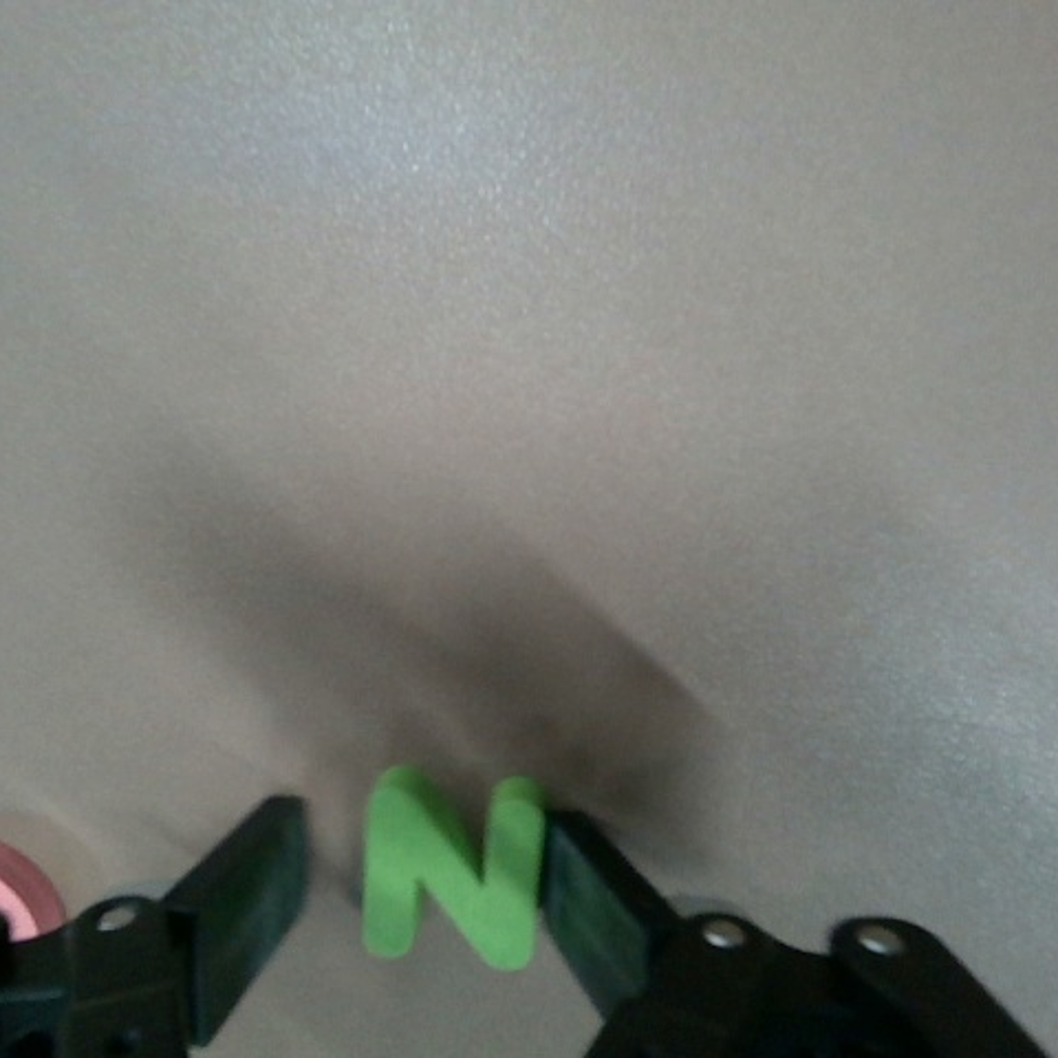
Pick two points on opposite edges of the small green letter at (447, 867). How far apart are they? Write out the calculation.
True size ≈ 2.9 cm
Opposite edges: (367, 860), (538, 876)
Apparent size = √((538 − 367)² + (876 − 860)²) = 172 px
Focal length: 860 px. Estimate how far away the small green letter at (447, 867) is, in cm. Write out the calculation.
Depth = focal length × true size / apparent size = 860 × 2.9 / 172 = 14.5 cm
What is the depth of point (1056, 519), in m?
0.13
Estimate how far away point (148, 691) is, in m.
0.15
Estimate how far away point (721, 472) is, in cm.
13.5
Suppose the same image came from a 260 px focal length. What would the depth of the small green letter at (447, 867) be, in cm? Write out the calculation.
Depth = focal length × true size / apparent size = 260 × 2.9 / 172 = 4.4 cm
